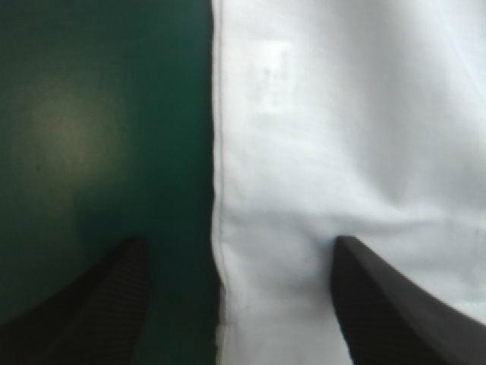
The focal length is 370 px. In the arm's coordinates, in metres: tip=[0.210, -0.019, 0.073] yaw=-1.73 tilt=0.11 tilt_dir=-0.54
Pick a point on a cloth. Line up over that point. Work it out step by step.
Cloth: pixel (350, 106)
Where the gripper would land: (244, 262)
Offset right in the picture ≈ 0.034 m
Offset up in the picture ≈ 0.047 m
Picture right, in the arm's axes = (cos(yaw), sin(yaw)) = (cos(-1.73), sin(-1.73)) = (-0.159, -0.987)
Picture up, in the arm's axes = (-sin(yaw), cos(yaw)) = (0.987, -0.159)
Move = offset right × picture right + offset up × picture up = 0.034 × (-0.159, -0.987) + 0.047 × (0.987, -0.159) = (0.041, -0.041) m
Goal = tip + move = (0.210, -0.019) + (0.041, -0.041) = (0.251, -0.060) m
Length of the move = √(0.041² + (-0.041)²) = 0.058 m
Lined up to begin with (within 0.02 m)? 0.058 ≥ 0.02, so no
